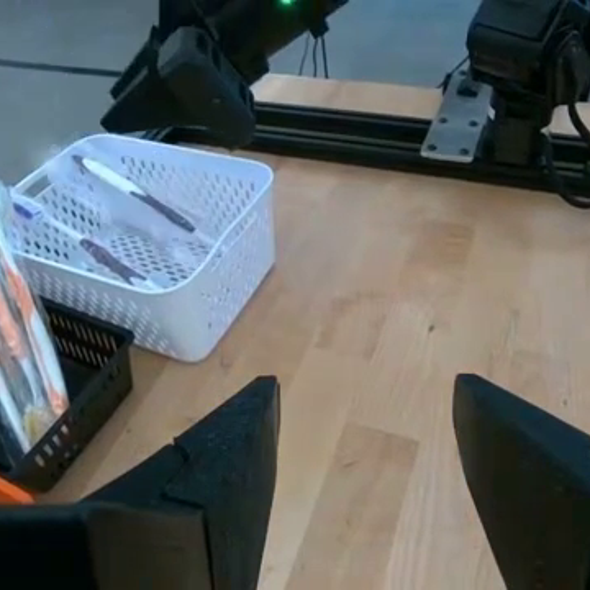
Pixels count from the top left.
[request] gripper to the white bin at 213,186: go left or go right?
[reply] left
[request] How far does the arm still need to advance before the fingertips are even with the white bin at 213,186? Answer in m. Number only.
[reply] 0.343
